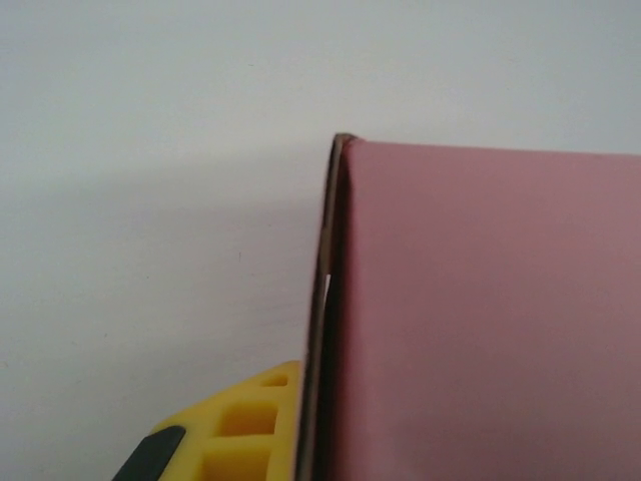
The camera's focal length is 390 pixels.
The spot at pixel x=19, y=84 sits 196 mm from the camera.
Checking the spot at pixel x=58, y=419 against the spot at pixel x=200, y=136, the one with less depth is the spot at pixel x=58, y=419.
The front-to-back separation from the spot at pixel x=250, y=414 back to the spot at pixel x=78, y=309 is 66 mm.
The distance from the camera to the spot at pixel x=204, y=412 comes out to 68 mm.
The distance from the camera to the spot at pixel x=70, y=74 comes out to 201 mm.
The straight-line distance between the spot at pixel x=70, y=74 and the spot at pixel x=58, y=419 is 170 mm.
